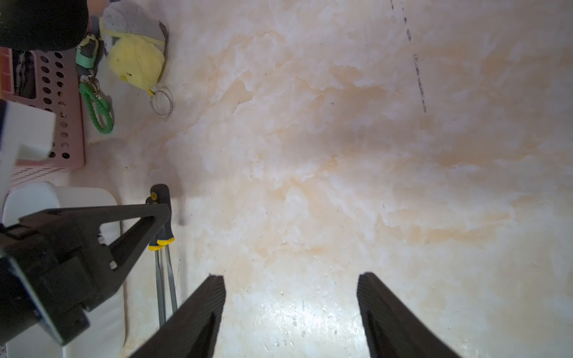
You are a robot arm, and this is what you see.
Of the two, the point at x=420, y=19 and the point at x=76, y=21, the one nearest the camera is the point at x=420, y=19.
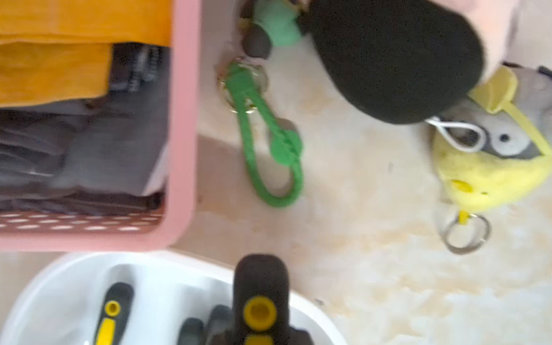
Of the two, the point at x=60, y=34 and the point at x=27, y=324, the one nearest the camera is the point at x=60, y=34.
